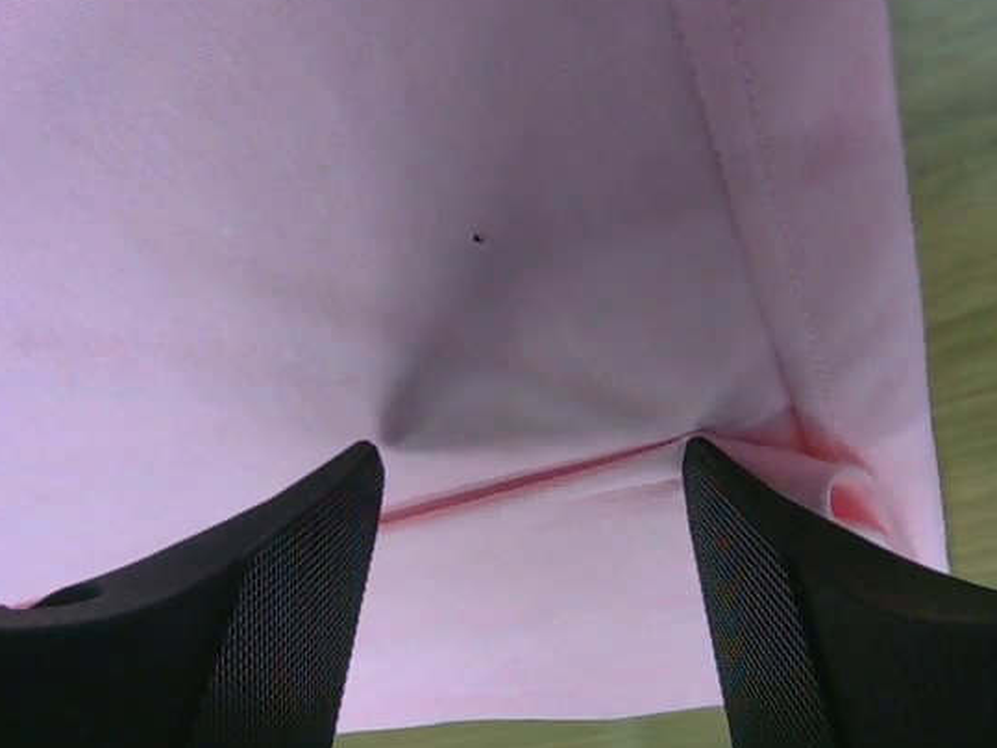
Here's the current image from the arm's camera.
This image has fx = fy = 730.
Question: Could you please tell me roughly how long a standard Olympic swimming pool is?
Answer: 50 metres

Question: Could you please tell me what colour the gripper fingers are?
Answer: Black

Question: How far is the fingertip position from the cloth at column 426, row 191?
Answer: About 6.1 cm.

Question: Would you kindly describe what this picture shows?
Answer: Two dark gripper fingers are positioned over a piece of pale pink fabric with a fold and a stitched edge, lying on a greenish surface.

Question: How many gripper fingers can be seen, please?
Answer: Two

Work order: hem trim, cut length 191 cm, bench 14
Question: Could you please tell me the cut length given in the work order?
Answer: 191 cm

